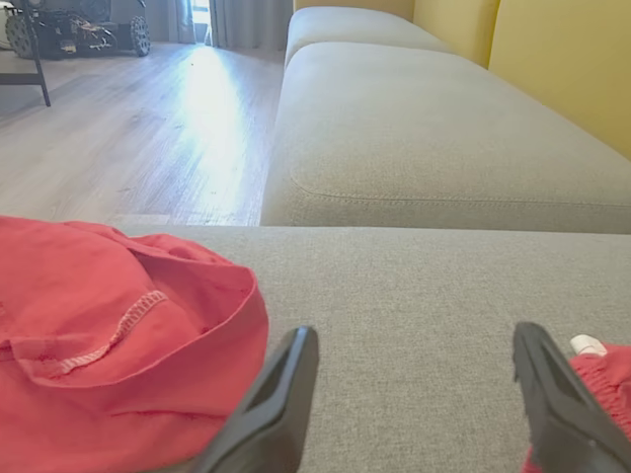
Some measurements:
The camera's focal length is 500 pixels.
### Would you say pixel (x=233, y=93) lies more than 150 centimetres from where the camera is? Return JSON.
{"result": true}

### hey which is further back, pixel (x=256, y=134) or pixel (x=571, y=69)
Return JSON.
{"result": "pixel (x=256, y=134)"}

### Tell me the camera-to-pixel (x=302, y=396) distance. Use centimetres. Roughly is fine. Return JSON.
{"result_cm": 9}

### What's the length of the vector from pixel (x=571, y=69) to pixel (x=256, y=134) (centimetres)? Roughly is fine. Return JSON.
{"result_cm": 122}

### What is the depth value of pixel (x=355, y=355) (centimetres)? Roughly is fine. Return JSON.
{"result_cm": 26}

